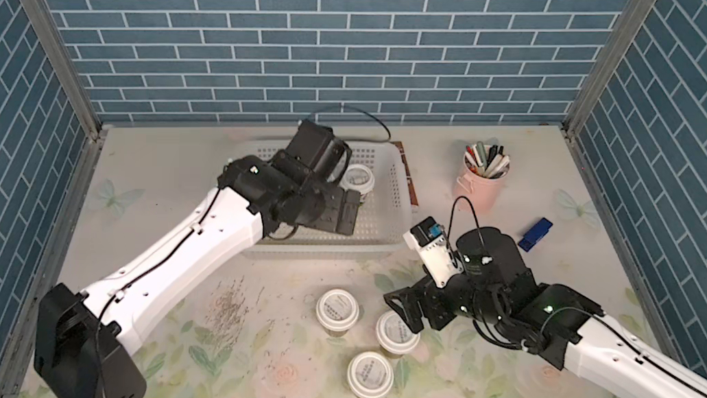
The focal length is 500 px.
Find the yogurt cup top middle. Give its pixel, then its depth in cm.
(336, 311), 86.3 cm
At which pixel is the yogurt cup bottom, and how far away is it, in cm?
(370, 375), 79.3 cm
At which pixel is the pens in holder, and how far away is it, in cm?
(489, 160), 103.9 cm
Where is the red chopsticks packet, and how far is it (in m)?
(413, 191), 1.091 m
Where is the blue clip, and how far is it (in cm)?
(533, 235), 101.0 cm
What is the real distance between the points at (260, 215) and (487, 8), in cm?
74.9
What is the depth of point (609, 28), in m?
1.068
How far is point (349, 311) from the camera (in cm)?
85.6
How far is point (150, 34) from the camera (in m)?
1.070
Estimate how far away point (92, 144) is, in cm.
125.4
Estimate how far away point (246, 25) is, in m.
1.056
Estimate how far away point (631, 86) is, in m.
1.060
